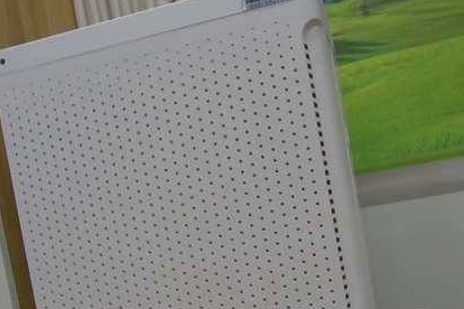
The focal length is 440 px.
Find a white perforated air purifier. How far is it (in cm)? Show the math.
Pixel: (177, 150)
Edge pixels: (29, 266), (355, 198)
Size in pixels = √((355 - 29)² + (266 - 198)²) = 333 px
Physical size ≈ 54.7 cm
Distance from the camera = focal length × physical size / size in pixels = 440 × 54.7 / 333 = 72.3 cm
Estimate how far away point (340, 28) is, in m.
1.115
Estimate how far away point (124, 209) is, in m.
0.689
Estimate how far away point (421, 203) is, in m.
1.113
